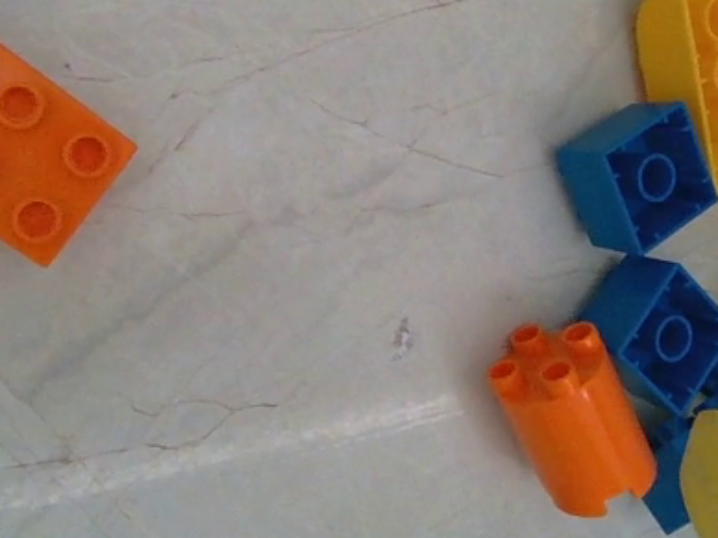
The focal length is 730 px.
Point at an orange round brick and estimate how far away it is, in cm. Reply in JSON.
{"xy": [574, 413], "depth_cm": 18.3}
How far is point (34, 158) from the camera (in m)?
0.145
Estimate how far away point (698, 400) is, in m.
0.230
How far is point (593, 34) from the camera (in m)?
0.214
